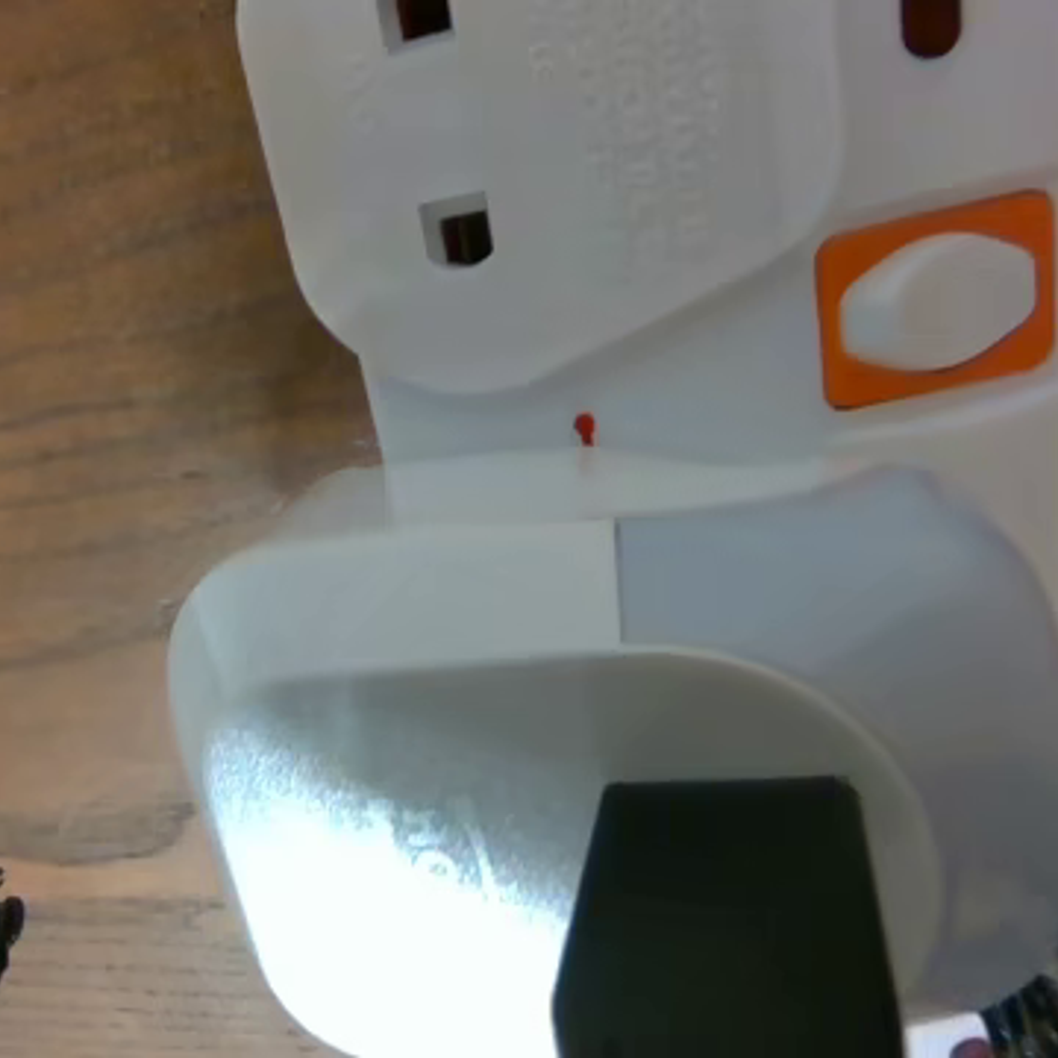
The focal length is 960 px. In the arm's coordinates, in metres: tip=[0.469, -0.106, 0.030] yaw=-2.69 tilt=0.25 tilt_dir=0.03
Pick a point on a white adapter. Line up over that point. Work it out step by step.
White adapter: pixel (686, 221)
Where the gripper would land: (423, 874)
Error right in the picture ~ 0.020 m
Error up in the picture ~ 0.062 m
Picture right, in the arm's axes = (cos(yaw), sin(yaw)) = (cos(-2.69), sin(-2.69)) = (-0.900, -0.436)
Picture up, in the arm's axes = (-sin(yaw), cos(yaw)) = (0.436, -0.900)
Move = error right * picture right + error up * picture up = 0.020 * (-0.900, -0.436) + 0.062 * (0.436, -0.900) = (0.009, -0.065) m
Goal = tip + move = (0.469, -0.106) + (0.009, -0.065) = (0.478, -0.171) m
Length of the move = sqrt(0.009**2 + (-0.065)**2) = 0.066 m
Lined up before the move (within 0.02 m)? 0.066 >= 0.02, so no
